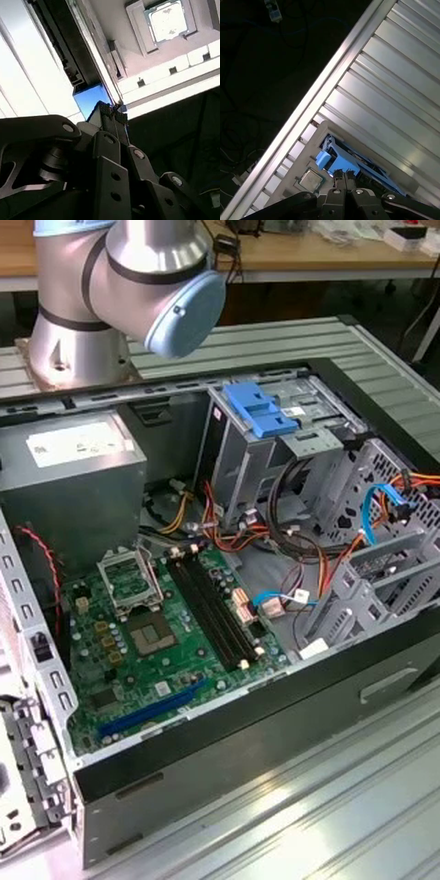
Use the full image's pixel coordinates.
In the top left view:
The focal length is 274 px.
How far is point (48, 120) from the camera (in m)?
0.11
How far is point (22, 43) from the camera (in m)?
0.31
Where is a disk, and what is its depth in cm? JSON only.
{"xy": [91, 101], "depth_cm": 17.4}
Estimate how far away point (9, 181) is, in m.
0.09
